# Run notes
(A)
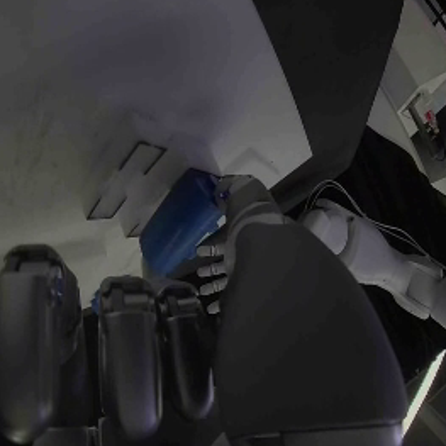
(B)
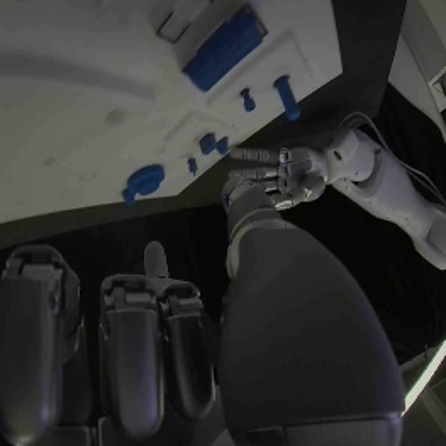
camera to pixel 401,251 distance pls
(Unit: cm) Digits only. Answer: 103.6
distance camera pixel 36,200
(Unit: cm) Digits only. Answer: 22.7
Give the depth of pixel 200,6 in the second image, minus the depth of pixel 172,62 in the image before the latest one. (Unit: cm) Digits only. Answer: 4.2
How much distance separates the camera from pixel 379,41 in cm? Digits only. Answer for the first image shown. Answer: 14.3
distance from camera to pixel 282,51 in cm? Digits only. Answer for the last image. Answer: 21.0
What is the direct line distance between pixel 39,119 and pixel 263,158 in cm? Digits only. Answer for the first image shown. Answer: 20.4
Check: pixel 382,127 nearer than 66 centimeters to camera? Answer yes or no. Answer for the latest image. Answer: no
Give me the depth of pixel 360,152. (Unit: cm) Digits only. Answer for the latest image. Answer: 37.4
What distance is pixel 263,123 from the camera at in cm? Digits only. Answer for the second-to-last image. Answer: 17.4
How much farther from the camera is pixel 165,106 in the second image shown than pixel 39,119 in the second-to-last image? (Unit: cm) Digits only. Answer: 15.8
